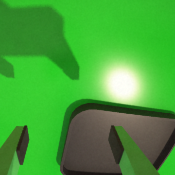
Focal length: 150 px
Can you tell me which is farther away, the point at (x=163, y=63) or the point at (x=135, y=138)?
The point at (x=135, y=138).
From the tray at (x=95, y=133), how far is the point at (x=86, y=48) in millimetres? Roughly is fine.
113 mm.
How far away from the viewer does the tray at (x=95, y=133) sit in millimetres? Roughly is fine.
206 mm.
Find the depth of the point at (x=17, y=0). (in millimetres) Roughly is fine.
138 mm.
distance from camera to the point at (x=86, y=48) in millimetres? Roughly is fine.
167 mm.
